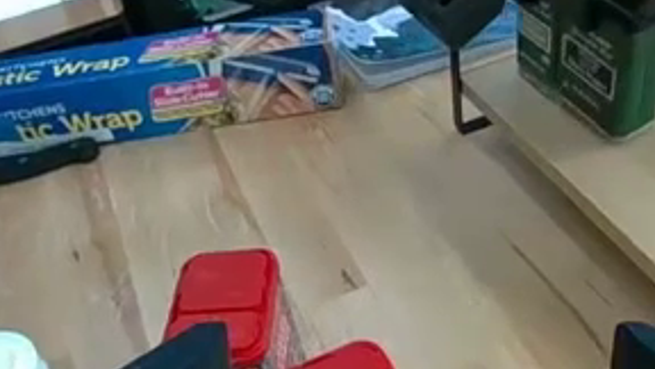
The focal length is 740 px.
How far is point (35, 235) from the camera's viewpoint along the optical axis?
517 millimetres

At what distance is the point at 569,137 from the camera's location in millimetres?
438

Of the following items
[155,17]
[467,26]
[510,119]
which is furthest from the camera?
[155,17]

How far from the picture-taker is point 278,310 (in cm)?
33.4

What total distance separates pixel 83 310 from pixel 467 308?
233 mm

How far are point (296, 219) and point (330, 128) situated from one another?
0.319 feet

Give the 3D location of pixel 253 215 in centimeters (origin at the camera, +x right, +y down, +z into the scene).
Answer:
(-4.9, 2.1, 49.7)

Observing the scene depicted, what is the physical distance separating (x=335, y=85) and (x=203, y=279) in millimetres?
257

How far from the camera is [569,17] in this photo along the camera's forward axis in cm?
42.7

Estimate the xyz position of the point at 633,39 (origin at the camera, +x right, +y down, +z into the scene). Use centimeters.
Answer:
(16.3, -7.6, 39.0)

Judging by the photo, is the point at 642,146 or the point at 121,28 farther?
the point at 121,28

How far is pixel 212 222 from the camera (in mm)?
498

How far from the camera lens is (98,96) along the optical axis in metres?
0.560

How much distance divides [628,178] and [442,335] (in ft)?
0.444

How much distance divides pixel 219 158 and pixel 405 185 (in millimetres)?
144

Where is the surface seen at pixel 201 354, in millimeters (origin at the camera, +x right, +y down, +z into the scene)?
(-16, 22, 93)

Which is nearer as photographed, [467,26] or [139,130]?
[467,26]

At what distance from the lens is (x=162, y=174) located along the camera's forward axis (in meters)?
0.546

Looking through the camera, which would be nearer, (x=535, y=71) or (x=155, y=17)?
(x=535, y=71)

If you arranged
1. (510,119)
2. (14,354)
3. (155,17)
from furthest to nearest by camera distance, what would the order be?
1. (155,17)
2. (510,119)
3. (14,354)

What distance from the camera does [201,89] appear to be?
56.0 cm

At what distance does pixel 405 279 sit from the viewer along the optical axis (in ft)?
1.413

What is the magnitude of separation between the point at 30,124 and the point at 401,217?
29.9 cm
